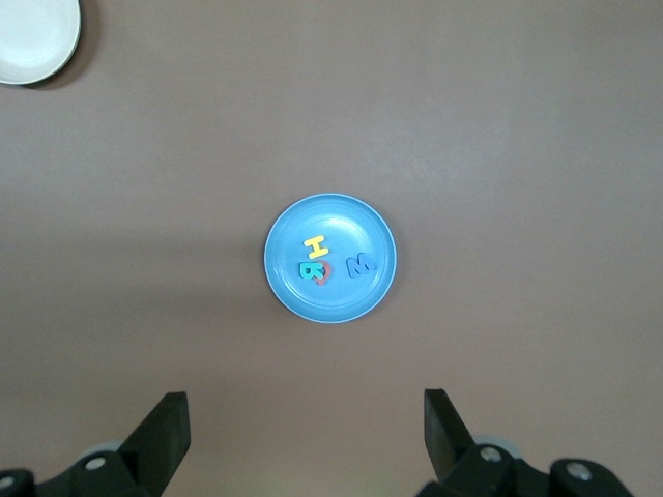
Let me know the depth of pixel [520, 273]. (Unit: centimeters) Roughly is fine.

62

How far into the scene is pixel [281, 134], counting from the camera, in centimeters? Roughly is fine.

60

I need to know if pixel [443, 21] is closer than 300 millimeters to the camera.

no

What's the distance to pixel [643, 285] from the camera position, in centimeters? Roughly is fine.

62

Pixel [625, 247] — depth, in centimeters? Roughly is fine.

61

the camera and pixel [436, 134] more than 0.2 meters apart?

yes

